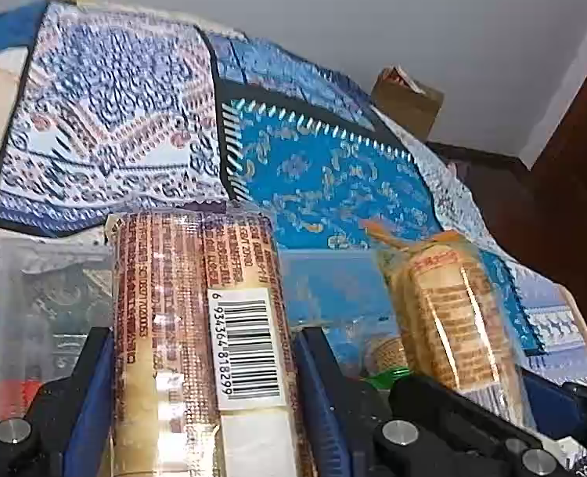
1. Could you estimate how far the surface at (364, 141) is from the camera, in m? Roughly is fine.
0.48
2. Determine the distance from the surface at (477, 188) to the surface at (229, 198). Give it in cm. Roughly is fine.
180
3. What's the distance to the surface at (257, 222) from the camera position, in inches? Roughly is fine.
5
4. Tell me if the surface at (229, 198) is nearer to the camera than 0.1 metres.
No.
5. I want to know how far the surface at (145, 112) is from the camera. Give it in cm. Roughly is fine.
36
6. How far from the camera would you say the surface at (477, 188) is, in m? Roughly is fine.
1.92
